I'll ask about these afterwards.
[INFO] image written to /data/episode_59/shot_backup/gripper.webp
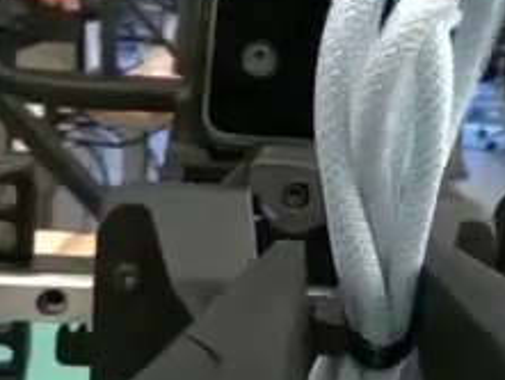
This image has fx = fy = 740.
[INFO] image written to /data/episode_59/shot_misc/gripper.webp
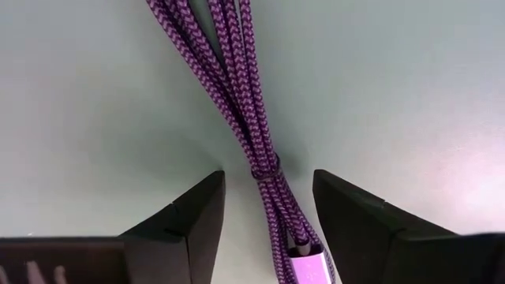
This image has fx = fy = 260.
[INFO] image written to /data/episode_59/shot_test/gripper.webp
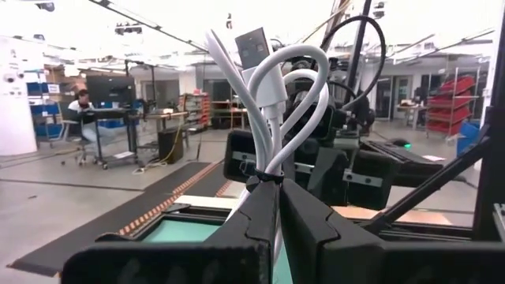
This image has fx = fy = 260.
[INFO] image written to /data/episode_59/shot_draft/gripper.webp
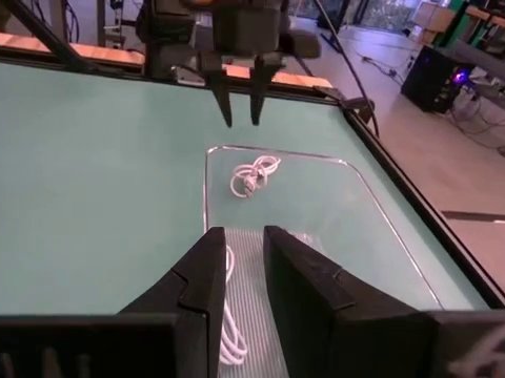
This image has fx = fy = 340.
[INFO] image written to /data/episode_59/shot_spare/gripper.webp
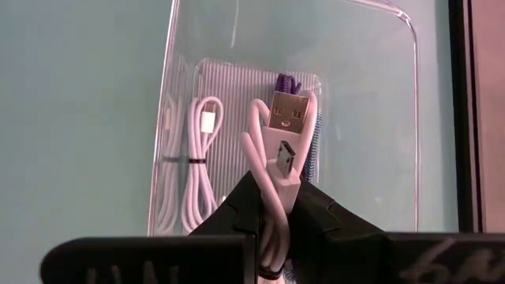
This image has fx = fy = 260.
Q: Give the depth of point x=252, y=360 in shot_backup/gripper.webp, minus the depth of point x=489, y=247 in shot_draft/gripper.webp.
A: -70.1 inches
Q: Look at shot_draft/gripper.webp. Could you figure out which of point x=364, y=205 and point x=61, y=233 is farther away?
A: Point x=364, y=205
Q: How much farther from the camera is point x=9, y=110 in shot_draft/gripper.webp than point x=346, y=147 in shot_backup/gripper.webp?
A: 13.7 inches
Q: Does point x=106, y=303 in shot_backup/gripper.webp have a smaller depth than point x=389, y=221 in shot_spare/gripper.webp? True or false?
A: True
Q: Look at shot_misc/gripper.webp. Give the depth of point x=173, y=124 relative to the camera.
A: 3.7 inches
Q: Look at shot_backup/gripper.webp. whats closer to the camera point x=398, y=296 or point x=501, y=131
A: Point x=398, y=296
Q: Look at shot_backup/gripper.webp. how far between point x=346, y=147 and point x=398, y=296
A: 0.8 inches
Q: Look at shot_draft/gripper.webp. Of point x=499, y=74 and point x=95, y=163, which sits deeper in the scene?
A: Point x=499, y=74
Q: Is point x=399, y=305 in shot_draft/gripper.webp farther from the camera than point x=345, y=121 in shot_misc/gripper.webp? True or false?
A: False
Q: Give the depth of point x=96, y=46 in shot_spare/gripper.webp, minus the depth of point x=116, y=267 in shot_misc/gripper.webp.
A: 6.6 inches
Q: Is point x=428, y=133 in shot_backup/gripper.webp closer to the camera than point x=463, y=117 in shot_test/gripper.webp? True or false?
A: True
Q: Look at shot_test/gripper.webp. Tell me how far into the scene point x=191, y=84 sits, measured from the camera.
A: 222.5 inches
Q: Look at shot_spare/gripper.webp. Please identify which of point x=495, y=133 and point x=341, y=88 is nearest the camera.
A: Point x=341, y=88
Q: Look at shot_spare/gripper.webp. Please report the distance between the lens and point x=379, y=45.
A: 10.7 inches
